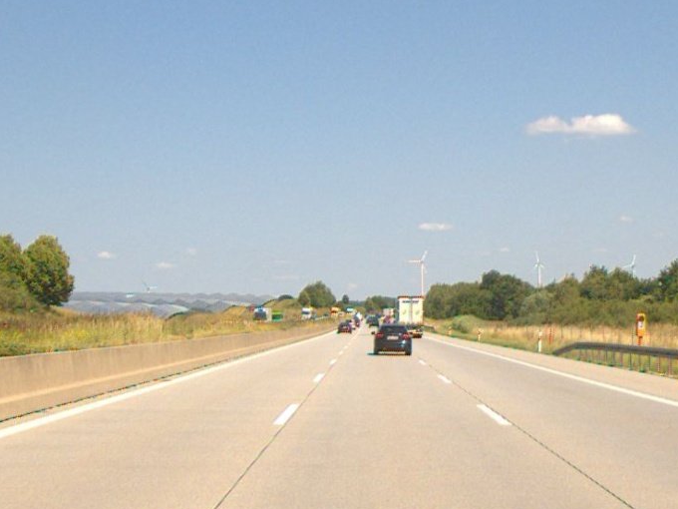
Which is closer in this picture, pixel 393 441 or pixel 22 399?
pixel 393 441

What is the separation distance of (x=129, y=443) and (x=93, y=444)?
16.8 inches

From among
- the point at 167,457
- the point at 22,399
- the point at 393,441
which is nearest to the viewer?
the point at 167,457

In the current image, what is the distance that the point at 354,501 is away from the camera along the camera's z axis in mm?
13666

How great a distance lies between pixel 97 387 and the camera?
108 ft

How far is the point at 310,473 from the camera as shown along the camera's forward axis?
52.6 ft

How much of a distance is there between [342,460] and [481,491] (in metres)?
3.26

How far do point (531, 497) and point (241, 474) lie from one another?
3.36m

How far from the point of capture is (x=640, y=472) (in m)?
16.2

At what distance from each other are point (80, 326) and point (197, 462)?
2171 centimetres

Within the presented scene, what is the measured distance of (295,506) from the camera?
13.2 metres

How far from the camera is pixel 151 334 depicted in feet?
145

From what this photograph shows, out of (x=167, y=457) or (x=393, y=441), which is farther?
(x=393, y=441)

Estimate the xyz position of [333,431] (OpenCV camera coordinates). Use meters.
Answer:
(-0.07, 2.32, 22.10)

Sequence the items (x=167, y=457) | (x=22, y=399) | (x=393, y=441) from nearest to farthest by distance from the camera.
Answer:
1. (x=167, y=457)
2. (x=393, y=441)
3. (x=22, y=399)

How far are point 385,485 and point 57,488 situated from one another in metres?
2.99

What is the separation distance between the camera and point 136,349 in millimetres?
39624

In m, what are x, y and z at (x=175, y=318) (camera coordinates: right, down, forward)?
(-5.31, 2.00, 52.95)

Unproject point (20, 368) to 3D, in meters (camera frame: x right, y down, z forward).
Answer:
(-5.16, 1.78, 26.37)

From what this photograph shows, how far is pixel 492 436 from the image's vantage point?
835 inches

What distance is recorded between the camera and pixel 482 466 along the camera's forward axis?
665 inches

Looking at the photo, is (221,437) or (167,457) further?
(221,437)

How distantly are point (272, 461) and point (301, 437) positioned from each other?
3667 millimetres
